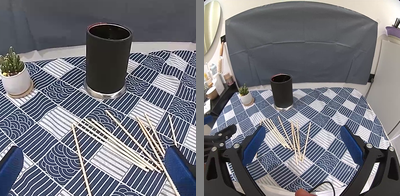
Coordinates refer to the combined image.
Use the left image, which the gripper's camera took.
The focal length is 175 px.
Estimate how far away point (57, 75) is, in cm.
51.0
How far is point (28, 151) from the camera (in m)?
0.336
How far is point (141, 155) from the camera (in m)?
0.336
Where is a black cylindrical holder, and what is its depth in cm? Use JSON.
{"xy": [108, 61], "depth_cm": 37.8}
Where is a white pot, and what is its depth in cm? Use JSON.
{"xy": [15, 76], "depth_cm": 39.5}
